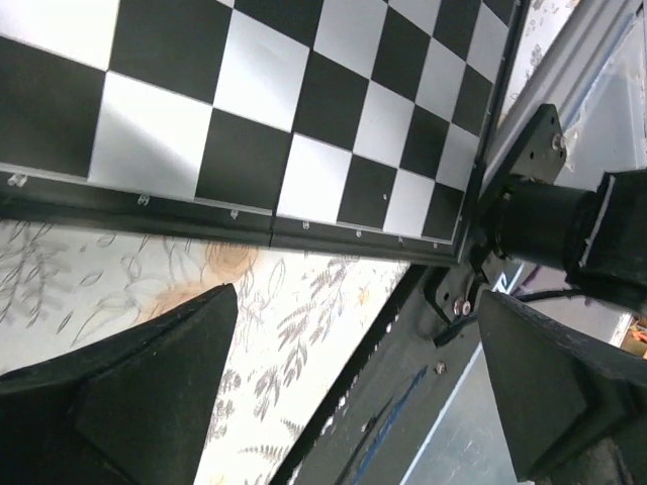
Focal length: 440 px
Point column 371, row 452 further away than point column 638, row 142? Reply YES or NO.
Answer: NO
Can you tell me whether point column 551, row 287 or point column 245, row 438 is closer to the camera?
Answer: Point column 245, row 438 is nearer.
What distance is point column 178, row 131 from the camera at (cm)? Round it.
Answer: Roughly 16 cm.
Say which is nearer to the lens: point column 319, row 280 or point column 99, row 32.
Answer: point column 99, row 32
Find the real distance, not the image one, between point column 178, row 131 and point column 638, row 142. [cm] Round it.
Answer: Best guess: 58 cm.
